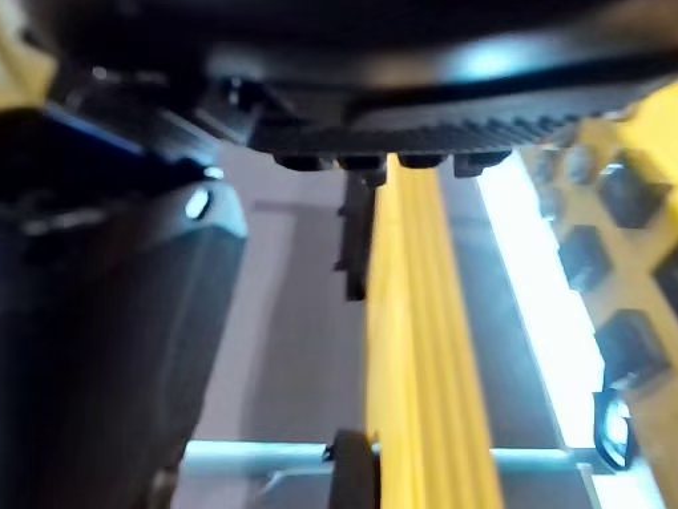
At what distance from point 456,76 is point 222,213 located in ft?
0.153

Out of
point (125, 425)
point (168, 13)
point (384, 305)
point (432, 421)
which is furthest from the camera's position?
point (384, 305)

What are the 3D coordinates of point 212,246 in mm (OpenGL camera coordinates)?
(-24, 1, -75)

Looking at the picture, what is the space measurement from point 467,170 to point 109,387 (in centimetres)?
9.2

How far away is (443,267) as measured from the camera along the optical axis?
0.904 feet

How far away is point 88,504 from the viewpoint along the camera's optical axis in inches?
2.64

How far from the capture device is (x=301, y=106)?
56 mm

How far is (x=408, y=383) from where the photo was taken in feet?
0.757

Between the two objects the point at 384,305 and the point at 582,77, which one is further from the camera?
the point at 384,305

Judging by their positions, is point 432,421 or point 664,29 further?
point 432,421

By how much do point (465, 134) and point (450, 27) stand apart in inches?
0.77

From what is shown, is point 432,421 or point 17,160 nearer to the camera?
point 17,160

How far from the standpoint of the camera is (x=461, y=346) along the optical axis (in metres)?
0.241

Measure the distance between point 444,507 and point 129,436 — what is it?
0.170m

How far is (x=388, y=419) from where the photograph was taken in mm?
260

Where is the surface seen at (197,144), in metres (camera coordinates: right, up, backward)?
(-0.022, 0.017, -0.063)

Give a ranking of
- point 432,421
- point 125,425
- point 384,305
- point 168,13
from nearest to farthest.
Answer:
point 168,13 < point 125,425 < point 432,421 < point 384,305

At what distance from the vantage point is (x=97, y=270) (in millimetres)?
53

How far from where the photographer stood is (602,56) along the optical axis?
1.92 inches

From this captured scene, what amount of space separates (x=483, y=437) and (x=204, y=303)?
0.186 meters

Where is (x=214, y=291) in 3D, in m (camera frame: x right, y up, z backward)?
(-0.025, -0.008, -0.082)

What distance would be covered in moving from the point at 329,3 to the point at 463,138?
1.22 inches

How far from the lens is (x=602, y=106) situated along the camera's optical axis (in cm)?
5.6
